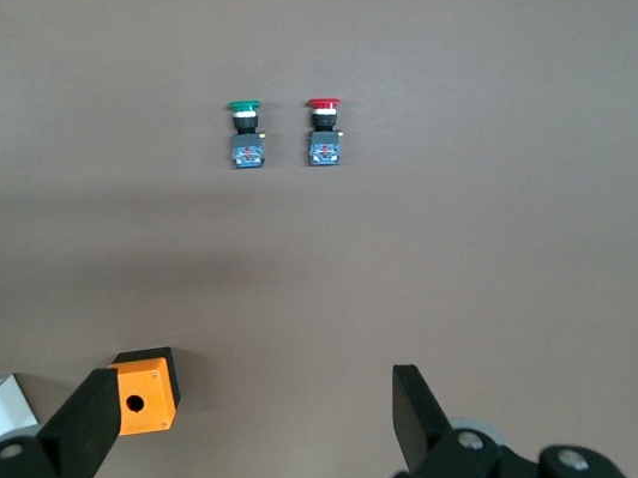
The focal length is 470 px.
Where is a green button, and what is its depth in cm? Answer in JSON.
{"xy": [245, 132], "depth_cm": 55.2}
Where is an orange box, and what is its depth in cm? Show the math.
Position in the image: (146, 394)
Edge pixels: (140, 360), (149, 433)
Span in the image = sqrt((149 - 140)^2 + (433 - 360)^2) = 74 px
Real span ≈ 8.7 cm
Depth = focal length * real span / span in the image = 470 * 8.7 / 74 = 55.3 cm
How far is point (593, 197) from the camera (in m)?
0.586
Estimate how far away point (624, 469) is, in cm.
64.6
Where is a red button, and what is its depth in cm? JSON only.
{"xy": [320, 131], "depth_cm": 55.0}
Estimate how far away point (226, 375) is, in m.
0.618
